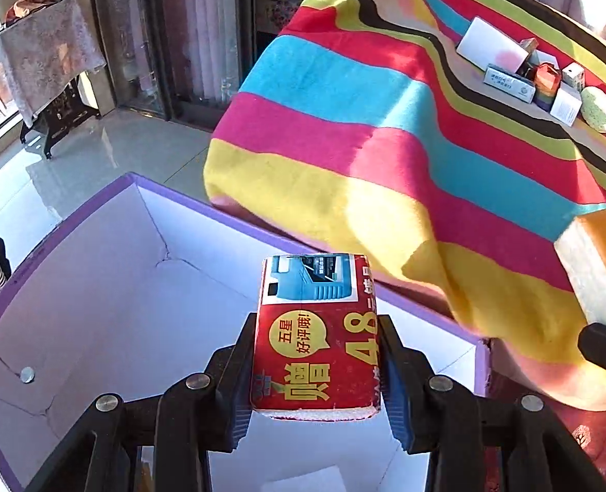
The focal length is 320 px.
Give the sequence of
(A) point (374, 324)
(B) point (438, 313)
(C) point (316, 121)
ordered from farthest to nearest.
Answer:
(C) point (316, 121)
(B) point (438, 313)
(A) point (374, 324)

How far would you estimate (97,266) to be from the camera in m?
0.24

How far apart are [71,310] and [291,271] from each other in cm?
23.7

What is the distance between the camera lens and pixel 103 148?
1238 mm

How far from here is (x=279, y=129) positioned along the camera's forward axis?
0.633 feet

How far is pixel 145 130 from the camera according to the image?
131.1 cm

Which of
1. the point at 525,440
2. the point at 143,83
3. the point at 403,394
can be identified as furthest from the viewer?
the point at 143,83

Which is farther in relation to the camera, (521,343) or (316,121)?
(316,121)

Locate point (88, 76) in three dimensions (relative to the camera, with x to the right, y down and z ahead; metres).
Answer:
(-1.123, -0.861, 1.191)

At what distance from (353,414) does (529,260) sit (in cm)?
13.3

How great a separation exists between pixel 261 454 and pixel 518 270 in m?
0.22

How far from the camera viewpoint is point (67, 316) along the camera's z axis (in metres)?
0.22

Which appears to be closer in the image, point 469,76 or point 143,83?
point 469,76

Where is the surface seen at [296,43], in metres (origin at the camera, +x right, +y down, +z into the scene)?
(-0.007, -0.157, 0.211)

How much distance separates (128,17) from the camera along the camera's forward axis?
1.06m

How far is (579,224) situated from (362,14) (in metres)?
0.30

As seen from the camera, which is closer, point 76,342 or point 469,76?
point 76,342

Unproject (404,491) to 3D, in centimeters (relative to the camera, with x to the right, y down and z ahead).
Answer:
(6.5, 16.4, 15.7)

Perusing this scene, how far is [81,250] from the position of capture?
0.728ft

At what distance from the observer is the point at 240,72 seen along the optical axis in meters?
1.00

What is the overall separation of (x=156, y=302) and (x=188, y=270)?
47 mm

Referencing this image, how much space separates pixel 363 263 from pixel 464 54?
40.6cm

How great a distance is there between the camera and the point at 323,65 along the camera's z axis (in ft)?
0.68
